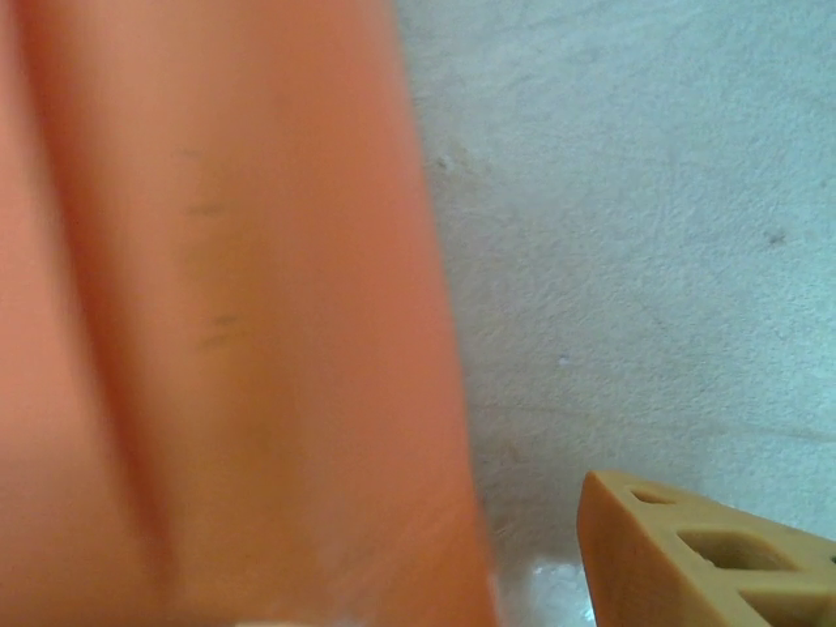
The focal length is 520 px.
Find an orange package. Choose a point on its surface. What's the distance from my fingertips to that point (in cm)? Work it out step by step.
Where the fingertips would meet: pixel (418, 495), depth ~ 9.4 cm
Orange package: pixel (233, 153), depth ~ 9.7 cm
Forward = object depth - fingertip depth = 9.7 - 9.4 = 0.3 cm
Right of the fingertips ~ -3.5 cm
Down from the fingertips ~ -6.4 cm
Distance = sqrt(forward**2 + right**2 + down**2) = sqrt(0.3**2 + (-3.5)**2 + (-6.4)**2) = 7.3 cm
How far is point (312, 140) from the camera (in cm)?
9.7
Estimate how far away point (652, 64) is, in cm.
9.0
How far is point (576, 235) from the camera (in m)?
0.095
